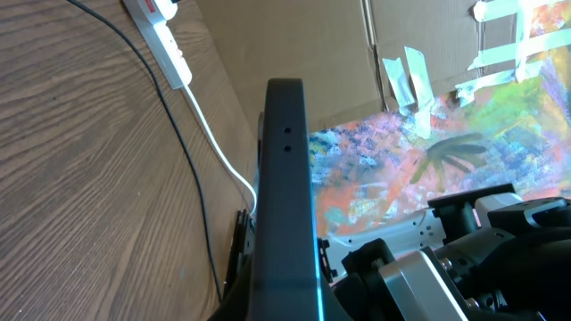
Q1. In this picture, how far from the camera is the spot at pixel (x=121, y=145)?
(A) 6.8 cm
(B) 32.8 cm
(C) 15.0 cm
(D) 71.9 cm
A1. (B)

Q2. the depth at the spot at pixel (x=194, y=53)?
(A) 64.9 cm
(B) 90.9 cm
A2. (A)

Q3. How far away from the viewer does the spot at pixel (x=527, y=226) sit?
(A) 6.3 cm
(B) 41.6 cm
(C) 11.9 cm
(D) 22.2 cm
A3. (D)

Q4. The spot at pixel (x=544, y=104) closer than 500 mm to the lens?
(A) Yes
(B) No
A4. (B)

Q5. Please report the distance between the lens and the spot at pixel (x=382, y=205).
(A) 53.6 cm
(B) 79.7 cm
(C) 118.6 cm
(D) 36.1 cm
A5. (C)

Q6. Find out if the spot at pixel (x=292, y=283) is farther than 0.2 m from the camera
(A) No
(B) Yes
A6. (A)

